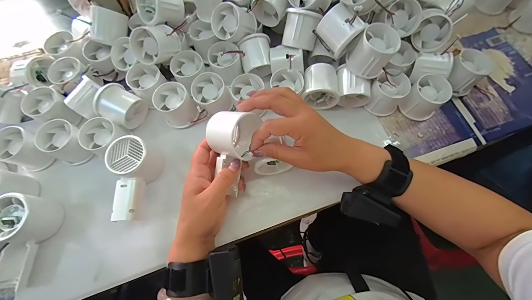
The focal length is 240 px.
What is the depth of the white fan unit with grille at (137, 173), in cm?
33.8
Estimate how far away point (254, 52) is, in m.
0.372
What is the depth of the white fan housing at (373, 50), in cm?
34.2
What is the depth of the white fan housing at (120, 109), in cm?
38.1
